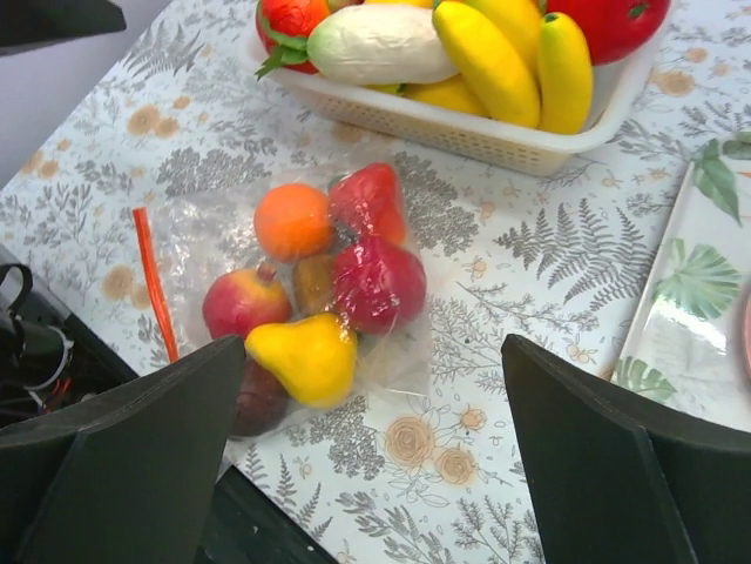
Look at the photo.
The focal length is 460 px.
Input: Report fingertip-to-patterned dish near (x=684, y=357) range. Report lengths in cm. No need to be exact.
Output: roughly 31 cm
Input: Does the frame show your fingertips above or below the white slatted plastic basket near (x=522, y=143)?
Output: below
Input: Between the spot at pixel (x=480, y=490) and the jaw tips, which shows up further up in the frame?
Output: the jaw tips
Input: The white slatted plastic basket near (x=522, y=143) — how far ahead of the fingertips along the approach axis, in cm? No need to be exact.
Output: roughly 21 cm
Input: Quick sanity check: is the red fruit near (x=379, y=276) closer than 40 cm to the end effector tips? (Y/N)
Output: Y
